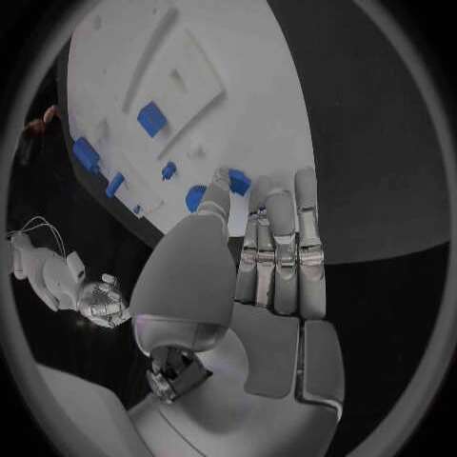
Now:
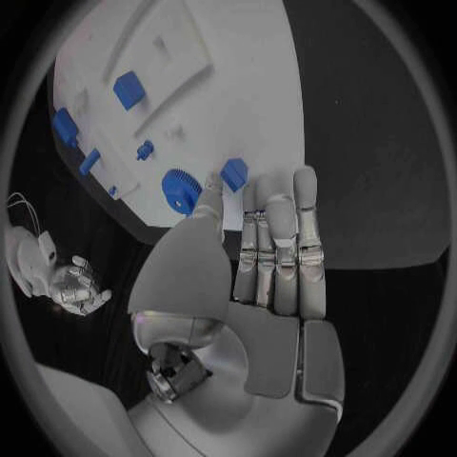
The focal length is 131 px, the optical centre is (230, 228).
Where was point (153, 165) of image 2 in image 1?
[176, 183]
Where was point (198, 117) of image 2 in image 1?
[216, 137]
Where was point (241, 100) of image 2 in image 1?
[252, 118]
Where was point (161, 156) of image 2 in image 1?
[183, 175]
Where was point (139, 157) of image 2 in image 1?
[163, 177]
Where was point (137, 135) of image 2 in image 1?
[160, 158]
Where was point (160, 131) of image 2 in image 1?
[182, 153]
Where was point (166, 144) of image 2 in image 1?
[188, 163]
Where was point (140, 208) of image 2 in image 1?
[164, 224]
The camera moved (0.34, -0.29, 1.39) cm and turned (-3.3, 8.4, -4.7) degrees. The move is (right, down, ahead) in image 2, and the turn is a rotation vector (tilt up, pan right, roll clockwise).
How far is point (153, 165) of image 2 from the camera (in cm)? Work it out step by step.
In image 1: (176, 183)
Lens distortion: too large to triangulate
Depth by eye ≈ 14.9 cm
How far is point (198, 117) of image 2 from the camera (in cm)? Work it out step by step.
In image 1: (216, 137)
Lens distortion: too large to triangulate
Depth by eye ≈ 9.6 cm
